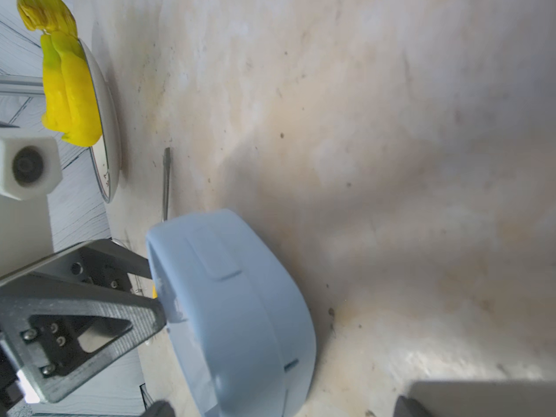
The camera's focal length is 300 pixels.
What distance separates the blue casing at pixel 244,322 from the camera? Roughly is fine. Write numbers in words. ten centimetres
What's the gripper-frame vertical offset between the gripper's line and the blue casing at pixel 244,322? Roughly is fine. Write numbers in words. up: two centimetres
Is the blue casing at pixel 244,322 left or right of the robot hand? left
